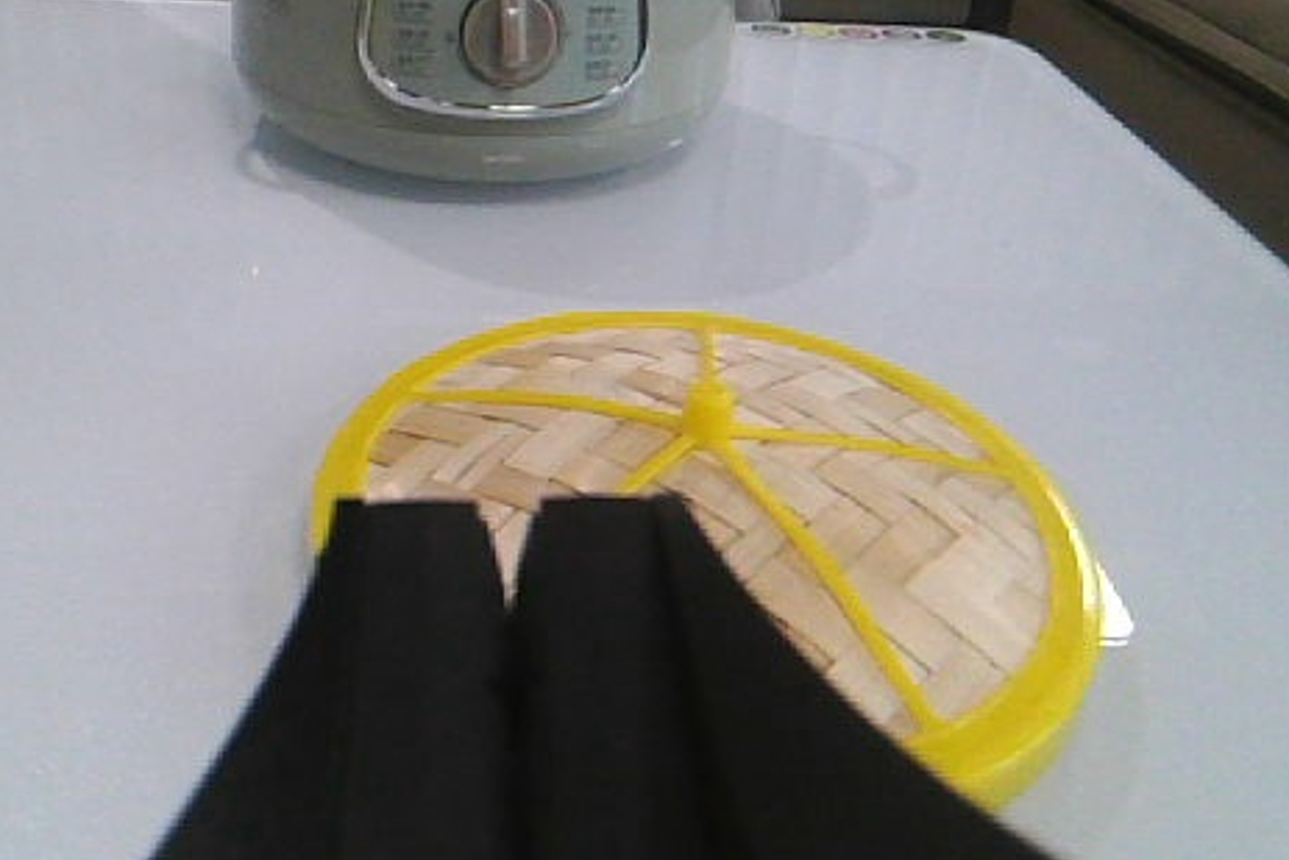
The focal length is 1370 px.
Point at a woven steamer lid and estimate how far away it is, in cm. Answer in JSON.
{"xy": [908, 546], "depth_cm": 36.4}
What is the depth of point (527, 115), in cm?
57.8
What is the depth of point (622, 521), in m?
0.113
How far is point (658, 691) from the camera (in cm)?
9.3
